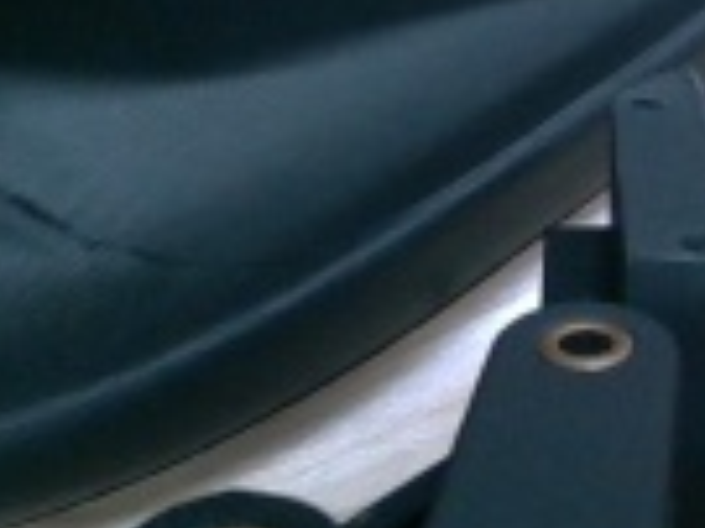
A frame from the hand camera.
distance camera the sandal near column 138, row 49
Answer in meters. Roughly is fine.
roughly 0.13 m
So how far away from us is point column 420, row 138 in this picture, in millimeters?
roughly 131 mm
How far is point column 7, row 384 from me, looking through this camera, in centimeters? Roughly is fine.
roughly 13 cm
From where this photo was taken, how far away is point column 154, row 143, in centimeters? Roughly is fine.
roughly 13 cm
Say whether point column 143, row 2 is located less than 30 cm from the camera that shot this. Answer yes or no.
yes
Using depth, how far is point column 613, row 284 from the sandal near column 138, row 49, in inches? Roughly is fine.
roughly 3 in
